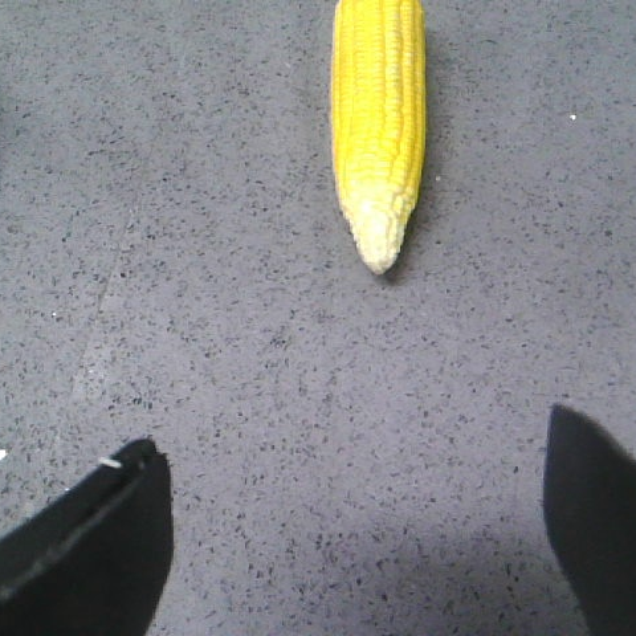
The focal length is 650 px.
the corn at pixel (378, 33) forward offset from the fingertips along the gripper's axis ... 26 cm
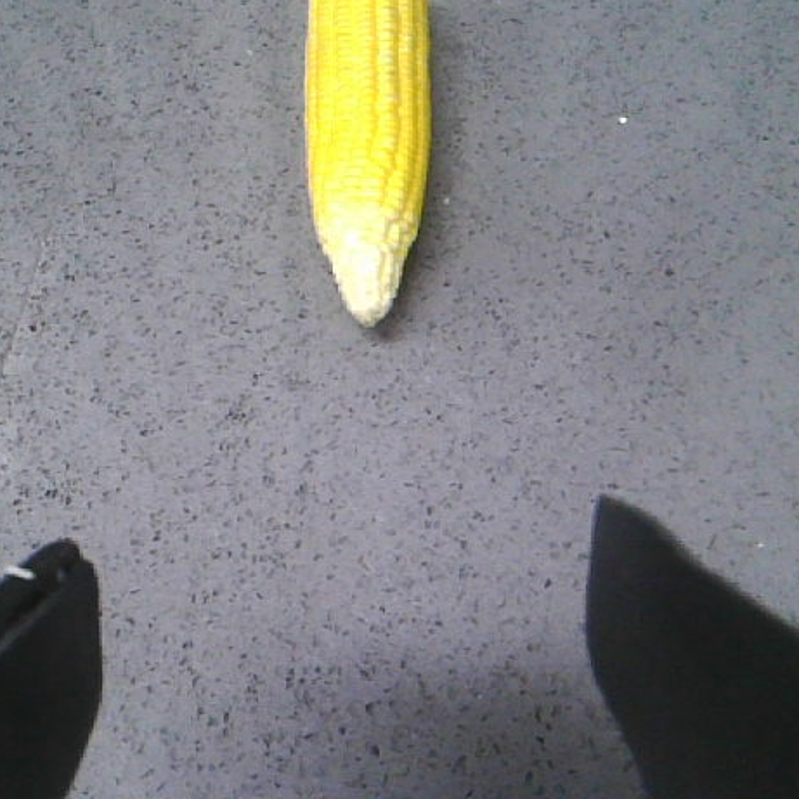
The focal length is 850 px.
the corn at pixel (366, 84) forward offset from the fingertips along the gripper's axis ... 23 cm
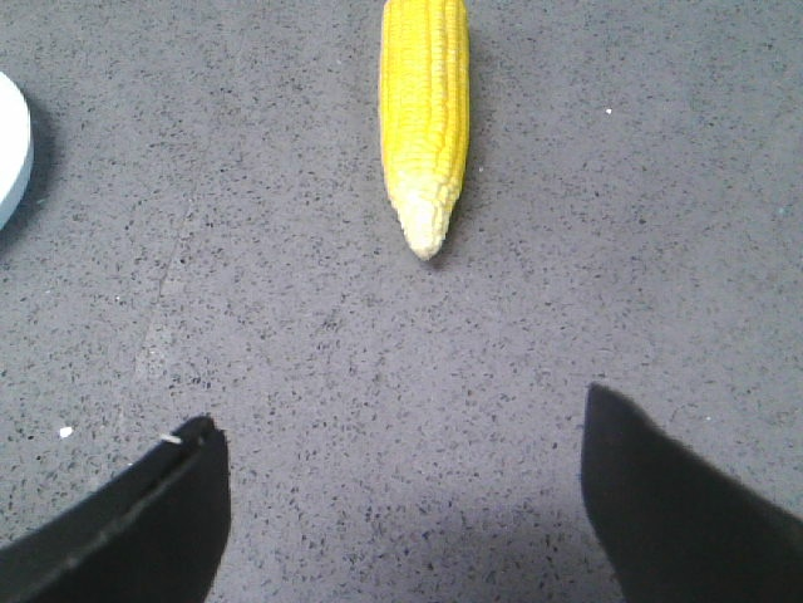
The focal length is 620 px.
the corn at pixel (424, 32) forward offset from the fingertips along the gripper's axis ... 26 cm
